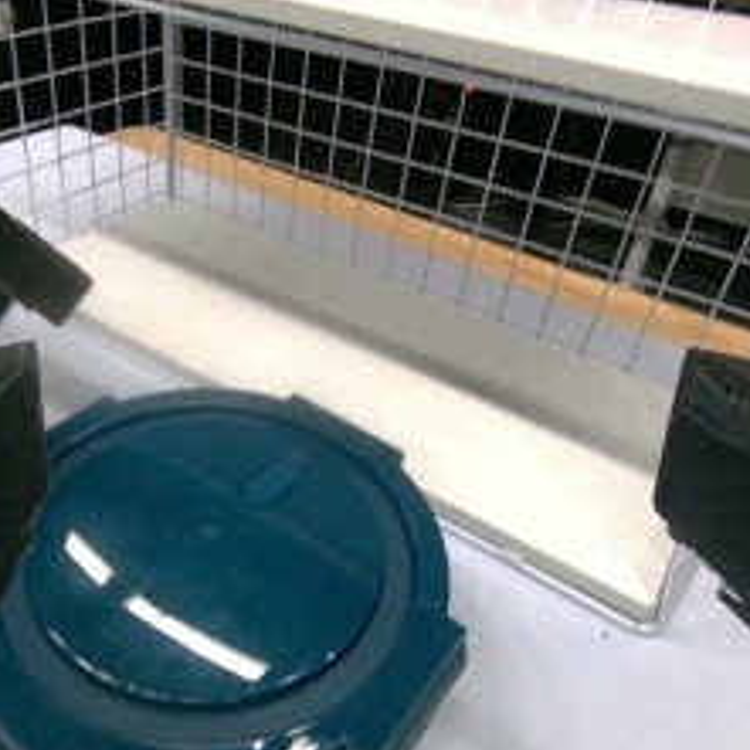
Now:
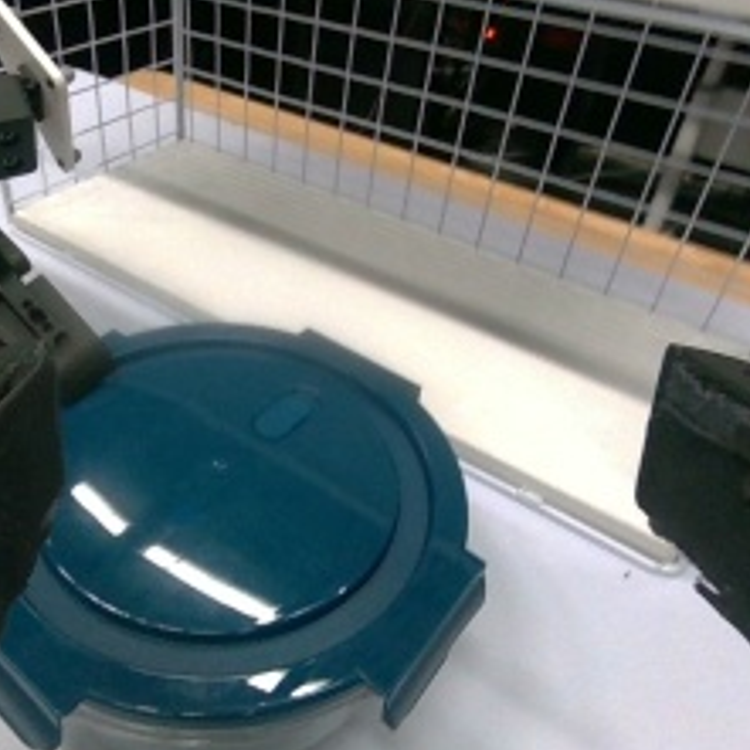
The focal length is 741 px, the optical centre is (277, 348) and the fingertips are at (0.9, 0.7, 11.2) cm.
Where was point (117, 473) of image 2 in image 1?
[109, 536]
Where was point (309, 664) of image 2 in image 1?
[297, 732]
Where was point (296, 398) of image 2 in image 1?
[285, 464]
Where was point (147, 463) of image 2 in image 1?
[139, 528]
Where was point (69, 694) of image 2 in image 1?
out of view
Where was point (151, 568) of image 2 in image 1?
[142, 631]
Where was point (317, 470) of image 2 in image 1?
[305, 535]
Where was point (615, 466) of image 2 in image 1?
[597, 526]
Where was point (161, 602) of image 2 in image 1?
[151, 668]
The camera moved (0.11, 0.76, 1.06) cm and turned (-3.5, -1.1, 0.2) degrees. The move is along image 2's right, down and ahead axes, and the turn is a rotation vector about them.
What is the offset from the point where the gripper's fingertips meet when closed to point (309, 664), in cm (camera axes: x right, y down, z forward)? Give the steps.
Same point in image 1: (297, 732)
Lens distortion: small, but the point shifts too little to triangulate reliably
Depth ≈ 17.4 cm
Right of the camera = (x - centre x) · depth / focal length = (309 - 277) · 17.4 / 741 = 0.8 cm
Down from the camera = (y - centre y) · depth / focal length = (664 - 348) · 17.4 / 741 = 7.4 cm
Offset = (right, down, depth) - fingertips = (0.8, 7.4, 17.4) - (0.9, 0.7, 11.2) = (-0.1, 6.7, 6.2) cm
Between the fingers? no
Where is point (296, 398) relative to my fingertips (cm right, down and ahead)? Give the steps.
Same point in image 1: (285, 464)
Lens distortion: small
With the camera's turn undone = (285, 464) rotated by (3.5, 1.1, -0.2) degrees = (299, 418)
Shift in y = 418 - 398 = 20 px
Pixels from centre = 418 - 348 = 70 px
Depth = (focal length · move down - pixels from centre · move ahead) / shift = (741 · 0.76 - 70 · 1.06) / 20 = (563.16 - 74.2) / 20 = 488.96 / 20 = 24.4 cm
Right of the camera = (x - centre x) · depth / focal length = (296 - 277) · 24.4 / 741 = 0.6 cm
Down from the camera = (y - centre y) · depth / focal length = (398 - 348) · 24.4 / 741 = 1.6 cm
Offset = (right, down, depth) - fingertips = (0.6, 1.6, 24.4) - (0.9, 0.7, 11.2) = (-0.3, 0.9, 13.2) cm
Between the fingers? no
